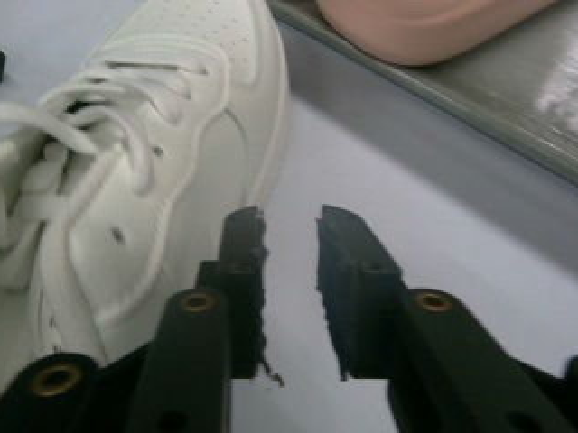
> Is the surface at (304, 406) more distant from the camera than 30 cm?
No
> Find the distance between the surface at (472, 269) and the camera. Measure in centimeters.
18.0 cm
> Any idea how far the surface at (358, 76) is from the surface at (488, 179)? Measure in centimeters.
8.9 cm
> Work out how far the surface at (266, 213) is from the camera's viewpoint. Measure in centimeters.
19.1 cm
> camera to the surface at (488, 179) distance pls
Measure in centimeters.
19.9 cm
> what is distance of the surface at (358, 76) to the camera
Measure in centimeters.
22.8 cm
